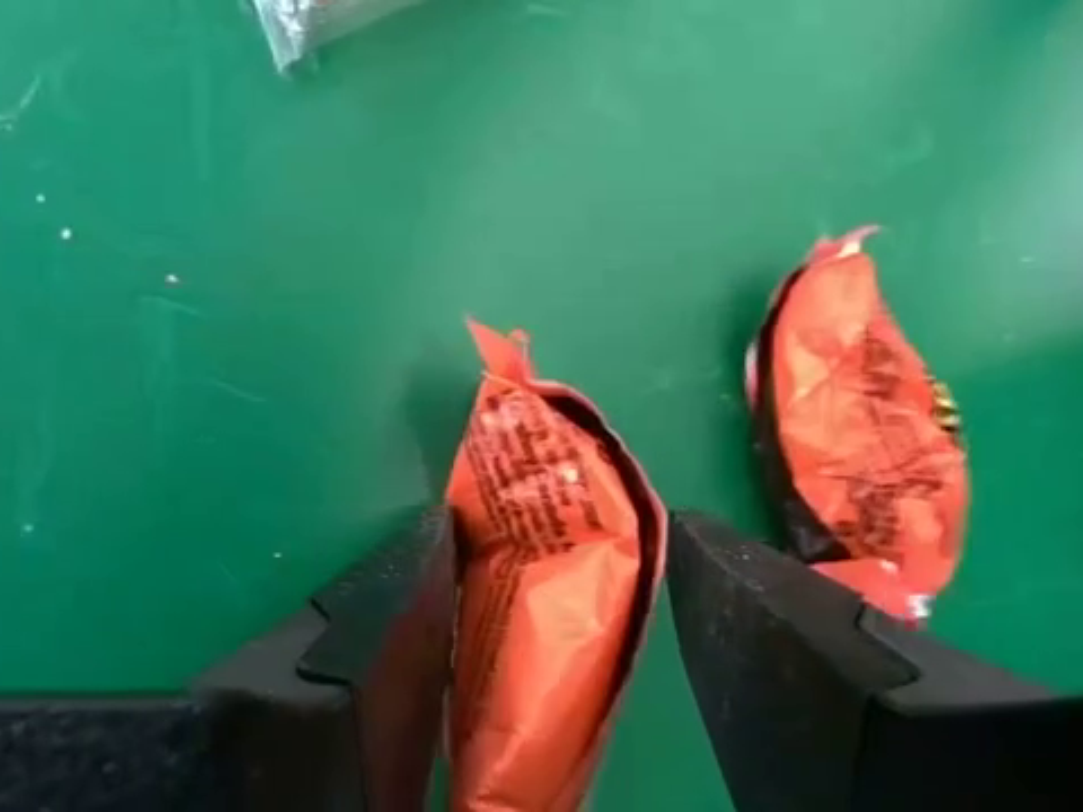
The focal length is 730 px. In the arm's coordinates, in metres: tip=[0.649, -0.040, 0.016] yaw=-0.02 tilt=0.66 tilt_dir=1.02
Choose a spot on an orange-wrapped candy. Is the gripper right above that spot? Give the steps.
Orange-wrapped candy: pixel (544, 542)
Where the gripper would land: (563, 540)
Error right in the image ≈ -0.009 m
Error up in the image ≈ -0.001 m
Image right, in the arm's axes = (cos(yaw), sin(yaw)) = (cos(-0.02), sin(-0.02)) = (1.000, -0.020)
Image up, in the arm's axes = (-sin(yaw), cos(yaw)) = (0.020, 1.000)
Move = error right × image right + error up × image up = -0.009 × (1.000, -0.020) + (-0.001) × (0.020, 1.000) = (-0.009, -0.001) m
Goal = tip + move = (0.649, -0.040) + (-0.009, -0.001) = (0.640, -0.041) m
Length of the move = √((-0.009)² + (-0.001)²) = 0.009 m
Lined up (within 0.02 m)? 0.009 < 0.02, so yes
